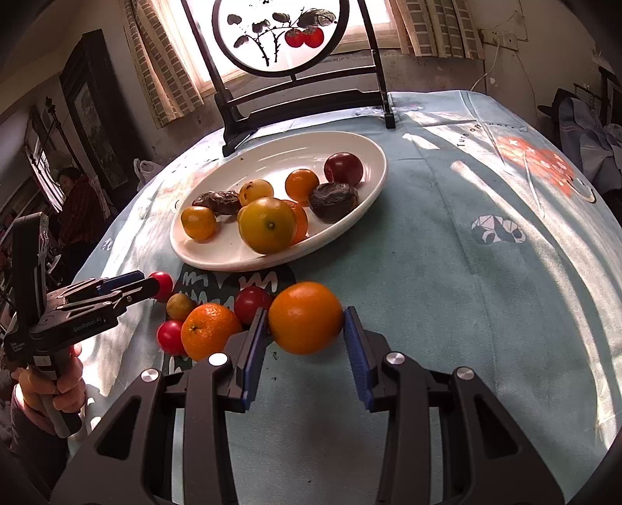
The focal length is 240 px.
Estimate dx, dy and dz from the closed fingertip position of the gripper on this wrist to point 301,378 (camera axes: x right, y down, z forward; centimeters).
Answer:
(-0.5, 4.2, 0.6)

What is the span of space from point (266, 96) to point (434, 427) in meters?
1.260

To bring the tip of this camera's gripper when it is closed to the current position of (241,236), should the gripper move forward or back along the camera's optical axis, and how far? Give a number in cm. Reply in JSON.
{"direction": "forward", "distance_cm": 2.3}

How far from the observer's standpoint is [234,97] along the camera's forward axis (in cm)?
99.1

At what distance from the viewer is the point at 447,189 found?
7.74 inches

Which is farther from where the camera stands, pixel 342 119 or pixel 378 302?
pixel 342 119

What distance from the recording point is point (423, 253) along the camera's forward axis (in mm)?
170

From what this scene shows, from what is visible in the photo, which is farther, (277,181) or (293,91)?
(293,91)

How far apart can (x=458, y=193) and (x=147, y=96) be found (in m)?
1.375

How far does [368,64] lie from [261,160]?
851 mm

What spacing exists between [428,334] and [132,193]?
1.865 m

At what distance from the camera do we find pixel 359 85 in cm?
84.4

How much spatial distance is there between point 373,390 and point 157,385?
7.1cm

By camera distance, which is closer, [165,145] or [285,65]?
[285,65]

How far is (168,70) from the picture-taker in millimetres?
782

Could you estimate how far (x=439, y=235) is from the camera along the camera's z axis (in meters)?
0.176

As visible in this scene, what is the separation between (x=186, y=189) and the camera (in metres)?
0.396

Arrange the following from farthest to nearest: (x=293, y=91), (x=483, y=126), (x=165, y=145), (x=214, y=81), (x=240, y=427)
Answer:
(x=165, y=145), (x=293, y=91), (x=214, y=81), (x=483, y=126), (x=240, y=427)

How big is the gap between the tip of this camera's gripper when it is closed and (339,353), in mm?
34

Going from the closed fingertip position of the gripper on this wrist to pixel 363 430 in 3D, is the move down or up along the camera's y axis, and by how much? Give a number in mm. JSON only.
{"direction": "down", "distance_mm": 61}

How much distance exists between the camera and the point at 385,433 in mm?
97

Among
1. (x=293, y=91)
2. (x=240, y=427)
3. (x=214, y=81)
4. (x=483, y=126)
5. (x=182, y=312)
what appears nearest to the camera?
(x=240, y=427)

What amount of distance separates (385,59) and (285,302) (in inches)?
42.74

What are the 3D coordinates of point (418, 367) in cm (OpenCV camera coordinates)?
(3.9, 4.0, 7.0)

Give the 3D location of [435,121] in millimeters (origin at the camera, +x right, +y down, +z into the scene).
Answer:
(217, -225, 320)

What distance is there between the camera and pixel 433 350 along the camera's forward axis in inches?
4.76

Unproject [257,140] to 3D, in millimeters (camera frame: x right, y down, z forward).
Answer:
(-108, -243, 466)
